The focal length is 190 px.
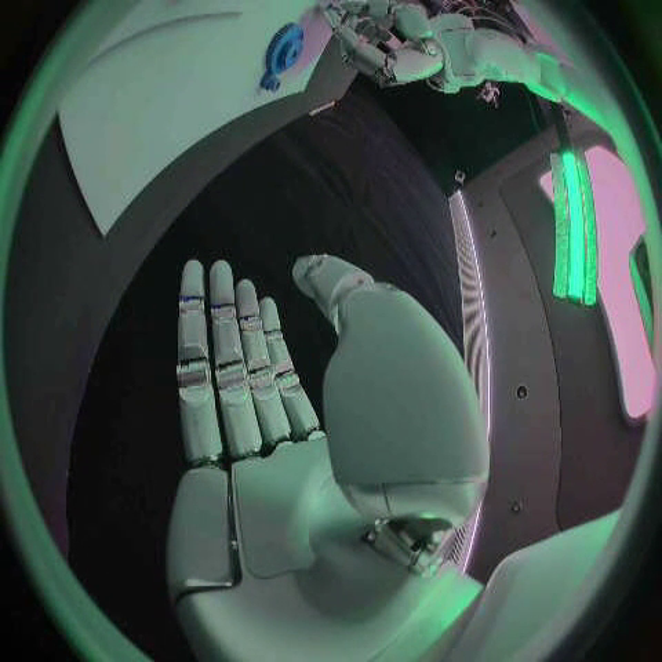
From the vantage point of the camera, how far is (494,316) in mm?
1278

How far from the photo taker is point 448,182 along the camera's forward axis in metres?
2.048

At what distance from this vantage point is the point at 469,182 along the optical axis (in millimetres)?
1883

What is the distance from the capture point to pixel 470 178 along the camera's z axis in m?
1.840

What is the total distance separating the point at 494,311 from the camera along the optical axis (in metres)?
1.291
